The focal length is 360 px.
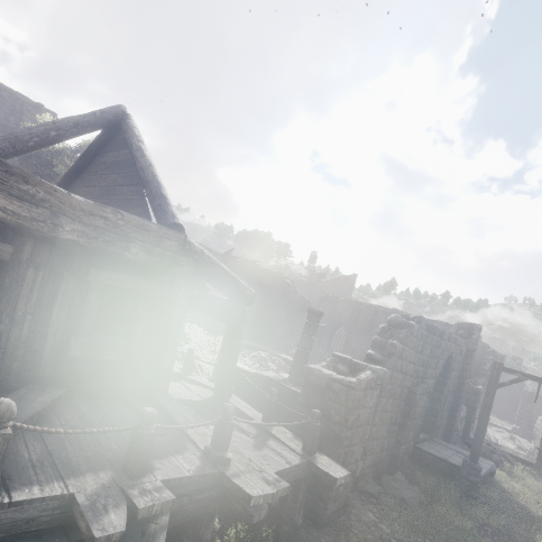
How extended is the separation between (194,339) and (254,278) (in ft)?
55.2

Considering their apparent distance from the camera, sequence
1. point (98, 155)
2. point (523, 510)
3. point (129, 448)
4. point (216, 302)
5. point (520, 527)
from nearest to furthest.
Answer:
point (129, 448) → point (216, 302) → point (98, 155) → point (520, 527) → point (523, 510)

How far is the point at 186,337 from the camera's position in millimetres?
18442

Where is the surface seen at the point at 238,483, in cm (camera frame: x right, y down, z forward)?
(-46, 283, 473)

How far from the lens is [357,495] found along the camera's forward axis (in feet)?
32.9

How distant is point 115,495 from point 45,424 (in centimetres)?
146

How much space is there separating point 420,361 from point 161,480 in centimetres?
1107

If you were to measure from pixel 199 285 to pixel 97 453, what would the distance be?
5.26 m

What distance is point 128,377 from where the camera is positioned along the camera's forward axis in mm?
6210

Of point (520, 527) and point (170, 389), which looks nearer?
point (170, 389)

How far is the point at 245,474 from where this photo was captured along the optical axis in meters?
5.02

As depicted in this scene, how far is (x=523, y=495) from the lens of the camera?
16.1 metres

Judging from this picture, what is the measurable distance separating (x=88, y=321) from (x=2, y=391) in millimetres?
1429

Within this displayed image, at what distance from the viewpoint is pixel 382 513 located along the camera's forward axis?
9.58 meters

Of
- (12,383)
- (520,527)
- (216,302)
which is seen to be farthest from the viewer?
(520,527)

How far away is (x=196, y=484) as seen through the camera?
15.0 feet

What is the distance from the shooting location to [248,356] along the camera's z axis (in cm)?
2351

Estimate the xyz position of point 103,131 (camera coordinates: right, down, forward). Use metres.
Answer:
(-4.80, -3.95, 9.88)

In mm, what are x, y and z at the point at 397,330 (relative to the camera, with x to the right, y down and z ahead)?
(3870, 1871, 11530)

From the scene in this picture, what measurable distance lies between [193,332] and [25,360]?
1679cm

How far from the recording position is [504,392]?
2555 inches

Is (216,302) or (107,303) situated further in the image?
(216,302)

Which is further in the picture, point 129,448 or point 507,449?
point 507,449
